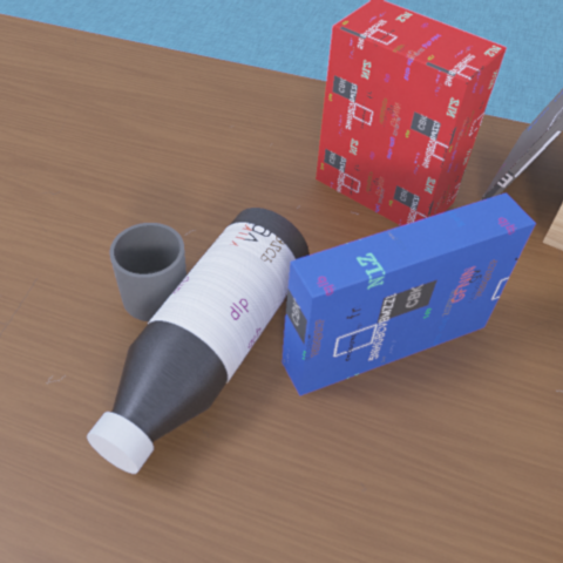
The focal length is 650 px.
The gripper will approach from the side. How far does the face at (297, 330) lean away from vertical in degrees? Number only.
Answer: 0
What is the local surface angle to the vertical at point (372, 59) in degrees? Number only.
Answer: 0
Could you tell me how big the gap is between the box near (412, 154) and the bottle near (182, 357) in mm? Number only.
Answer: 84
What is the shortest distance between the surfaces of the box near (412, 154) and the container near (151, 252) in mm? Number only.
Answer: 132
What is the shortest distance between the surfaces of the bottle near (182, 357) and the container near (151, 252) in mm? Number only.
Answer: 5
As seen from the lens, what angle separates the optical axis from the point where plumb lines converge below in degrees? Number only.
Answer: 40
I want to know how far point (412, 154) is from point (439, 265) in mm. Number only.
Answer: 111
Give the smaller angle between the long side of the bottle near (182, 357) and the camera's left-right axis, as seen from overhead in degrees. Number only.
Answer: 62
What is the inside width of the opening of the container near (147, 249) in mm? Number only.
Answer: 38
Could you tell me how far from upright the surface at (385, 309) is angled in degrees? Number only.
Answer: 0
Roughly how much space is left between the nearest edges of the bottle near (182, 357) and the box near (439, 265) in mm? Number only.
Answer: 14
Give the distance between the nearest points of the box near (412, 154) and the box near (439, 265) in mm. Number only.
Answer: 55
